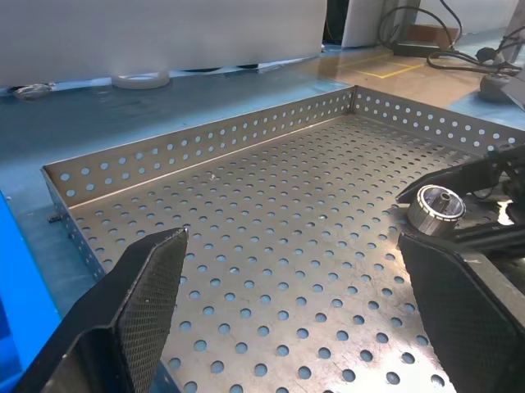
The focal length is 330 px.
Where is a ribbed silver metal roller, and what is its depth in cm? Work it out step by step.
Pixel: (436, 210)
Edge pixels: (415, 198), (456, 223)
Span in the image = √((456 - 415)² + (223 - 198)²) = 48 px
Physical span ≈ 3.3 cm
Depth = focal length × physical span / span in the image = 330 × 3.3 / 48 = 22.7 cm
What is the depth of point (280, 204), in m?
0.266
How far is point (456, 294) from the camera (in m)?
0.075
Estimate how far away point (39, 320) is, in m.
0.118
